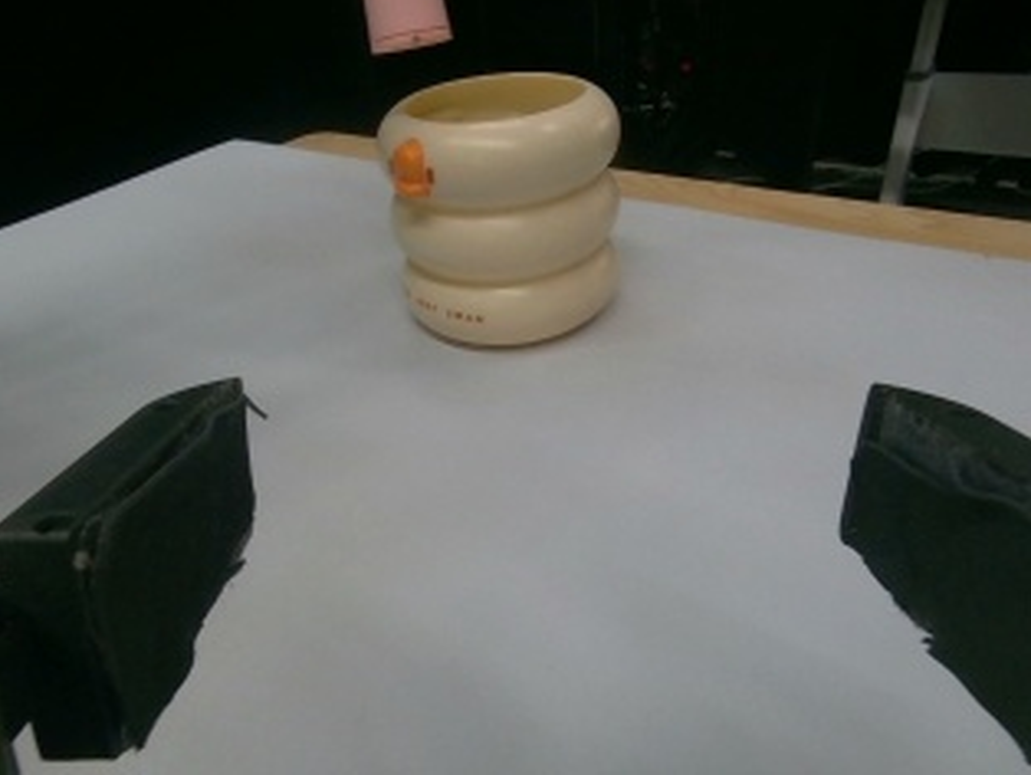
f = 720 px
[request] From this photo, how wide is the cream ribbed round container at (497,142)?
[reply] 9.4 cm
